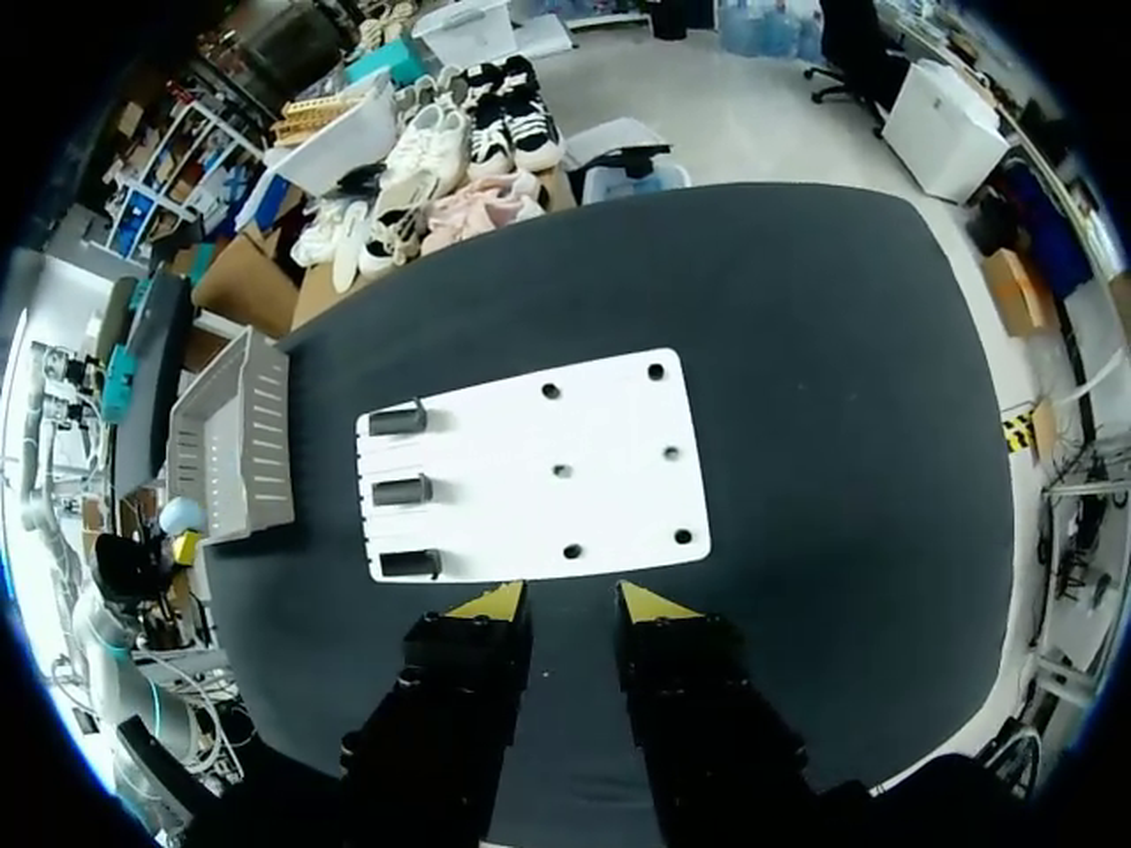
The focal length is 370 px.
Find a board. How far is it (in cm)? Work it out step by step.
Location: (584, 451)
Endpoints: (515, 378), (543, 579)
Size in pixels = √((543 − 515)² + (579 − 378)²) = 203 px
Physical size ≈ 15.9 cm
Distance from the camera = focal length × physical size ÷ size in pixels = 370 × 15.9 ÷ 203 = 29.0 cm
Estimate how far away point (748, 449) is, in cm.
25.8
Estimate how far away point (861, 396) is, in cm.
24.1
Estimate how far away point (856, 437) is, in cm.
24.0
